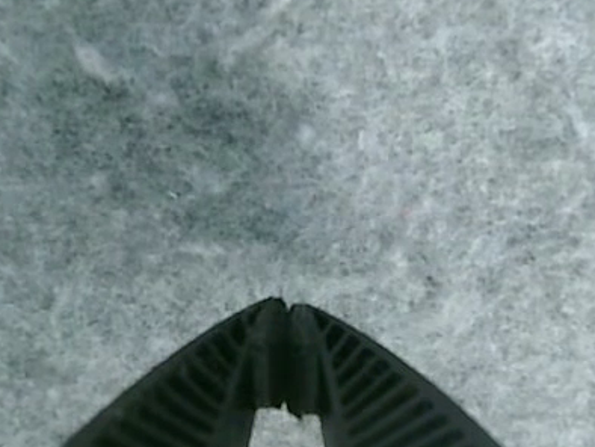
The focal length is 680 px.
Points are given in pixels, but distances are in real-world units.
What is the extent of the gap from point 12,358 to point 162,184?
5.2 centimetres

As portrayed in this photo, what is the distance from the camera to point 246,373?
0.11 metres

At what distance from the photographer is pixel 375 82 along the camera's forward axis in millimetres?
140

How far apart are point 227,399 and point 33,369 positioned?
7.5cm

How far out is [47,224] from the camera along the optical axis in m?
0.15

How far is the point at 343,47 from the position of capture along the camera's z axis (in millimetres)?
140

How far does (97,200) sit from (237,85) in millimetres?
40

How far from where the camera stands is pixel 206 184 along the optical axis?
5.85 inches

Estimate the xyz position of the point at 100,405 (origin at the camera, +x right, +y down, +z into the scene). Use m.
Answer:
(-0.042, 0.039, 0.156)

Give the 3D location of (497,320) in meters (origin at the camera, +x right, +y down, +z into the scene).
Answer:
(0.043, 0.021, 0.146)

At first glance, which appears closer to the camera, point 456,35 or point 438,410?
point 438,410

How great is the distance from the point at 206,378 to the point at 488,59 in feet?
0.27

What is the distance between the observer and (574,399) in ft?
0.49

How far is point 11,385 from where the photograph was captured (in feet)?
0.53

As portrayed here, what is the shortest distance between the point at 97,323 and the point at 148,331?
12mm

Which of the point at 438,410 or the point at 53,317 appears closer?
the point at 438,410

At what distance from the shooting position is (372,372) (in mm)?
105

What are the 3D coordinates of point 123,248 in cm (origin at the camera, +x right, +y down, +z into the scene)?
(-3.8, 0.5, 15.4)

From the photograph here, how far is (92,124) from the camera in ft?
0.49

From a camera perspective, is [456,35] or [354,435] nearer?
[354,435]

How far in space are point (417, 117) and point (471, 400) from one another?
6.4 cm
